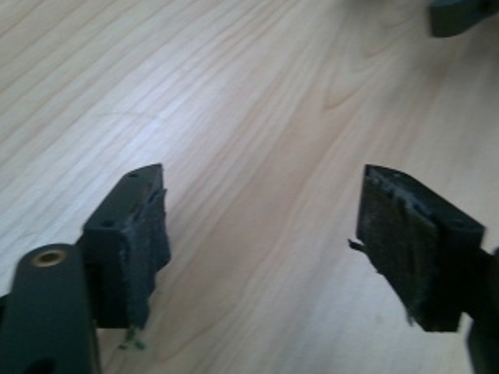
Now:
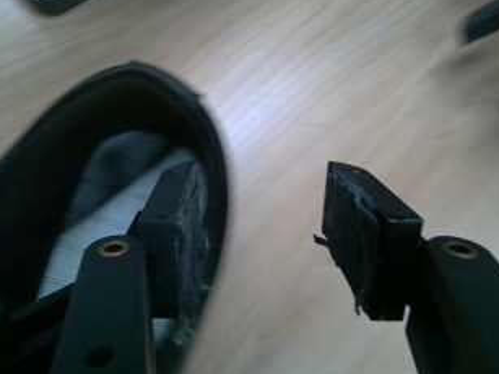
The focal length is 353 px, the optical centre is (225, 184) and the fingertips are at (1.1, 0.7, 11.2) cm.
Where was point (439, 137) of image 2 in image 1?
[335, 105]
